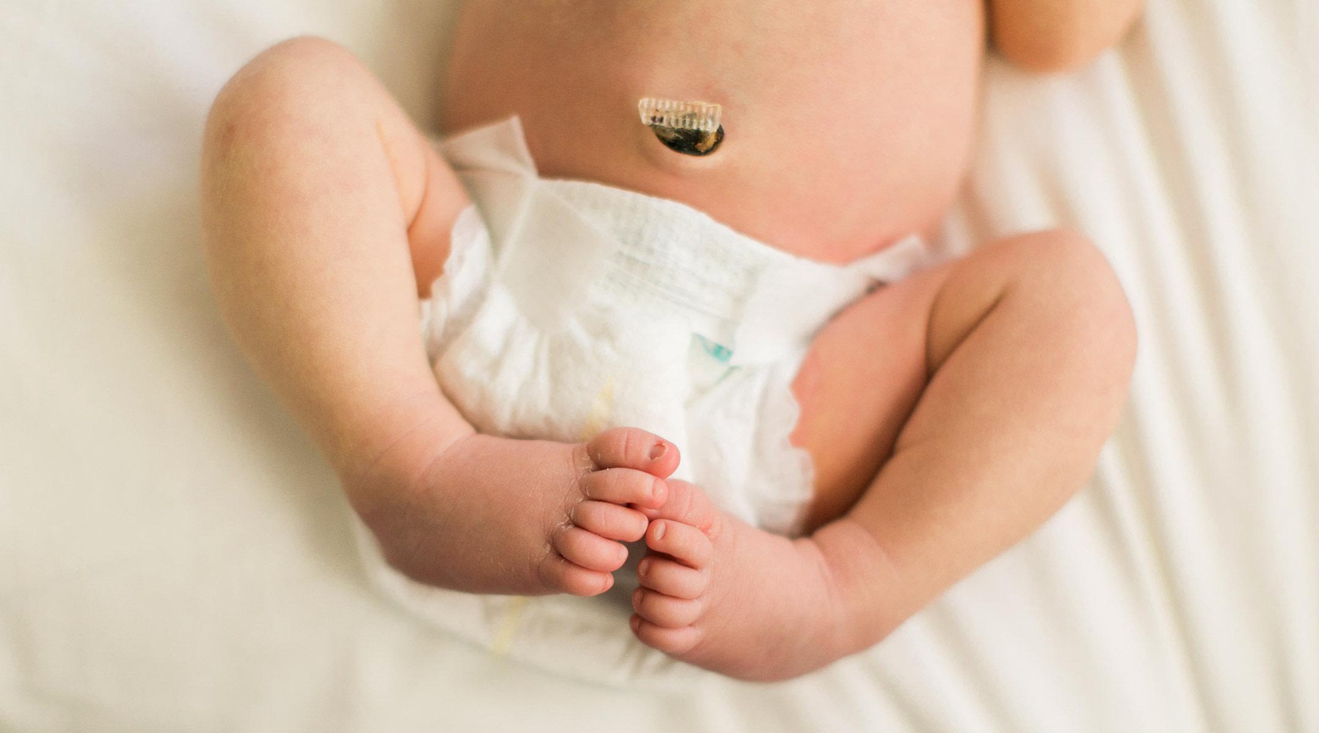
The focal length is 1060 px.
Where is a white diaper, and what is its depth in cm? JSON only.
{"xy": [620, 359], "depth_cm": 26.2}
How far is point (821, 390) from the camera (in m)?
0.282
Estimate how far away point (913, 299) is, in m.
0.292
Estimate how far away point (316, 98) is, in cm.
25.5
